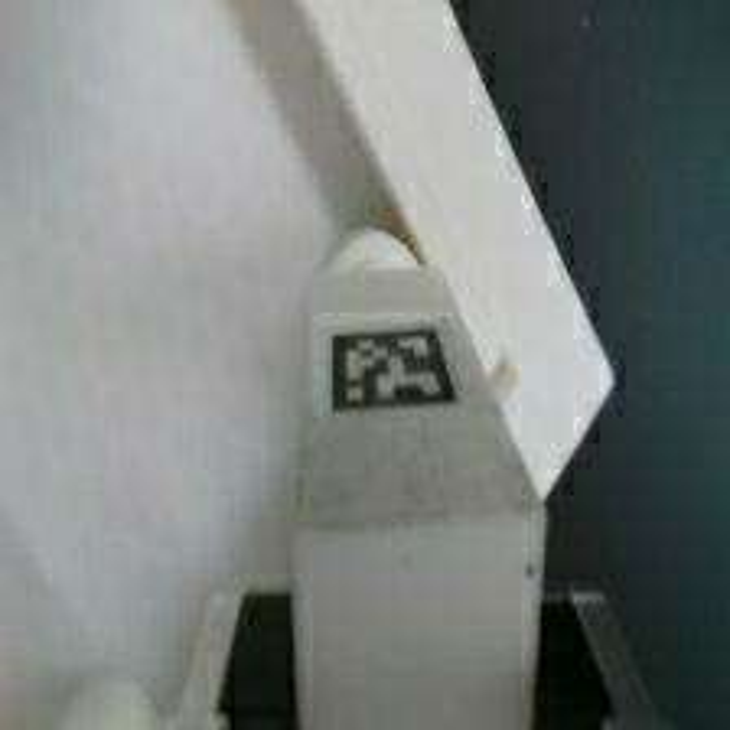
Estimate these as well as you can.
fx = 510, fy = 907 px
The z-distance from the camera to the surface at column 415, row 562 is 2.6 in.
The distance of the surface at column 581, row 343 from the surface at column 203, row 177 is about 4.4 in.
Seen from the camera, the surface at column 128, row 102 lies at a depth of 5.9 in.
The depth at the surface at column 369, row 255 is 5.3 in.
